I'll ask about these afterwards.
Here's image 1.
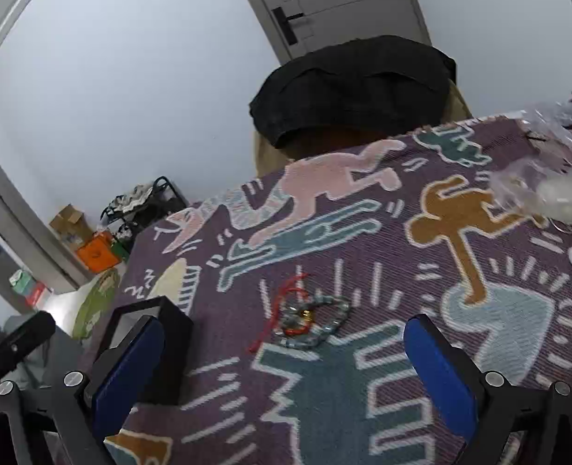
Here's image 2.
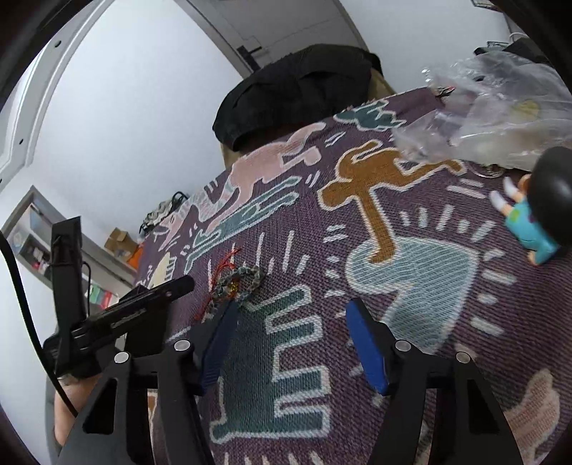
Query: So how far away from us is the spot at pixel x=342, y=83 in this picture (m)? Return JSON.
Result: {"value_m": 0.401}
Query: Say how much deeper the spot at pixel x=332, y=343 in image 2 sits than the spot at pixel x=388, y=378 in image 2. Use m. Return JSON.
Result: {"value_m": 0.095}
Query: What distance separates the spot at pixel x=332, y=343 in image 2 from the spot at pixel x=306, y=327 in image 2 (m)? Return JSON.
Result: {"value_m": 0.027}
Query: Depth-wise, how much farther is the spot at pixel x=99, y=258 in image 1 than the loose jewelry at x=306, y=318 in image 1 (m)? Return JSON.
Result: {"value_m": 1.945}
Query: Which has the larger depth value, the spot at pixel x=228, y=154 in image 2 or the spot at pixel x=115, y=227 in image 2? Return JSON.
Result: {"value": "spot at pixel x=115, y=227 in image 2"}
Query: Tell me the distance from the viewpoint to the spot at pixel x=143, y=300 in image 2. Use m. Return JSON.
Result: {"value_m": 0.145}
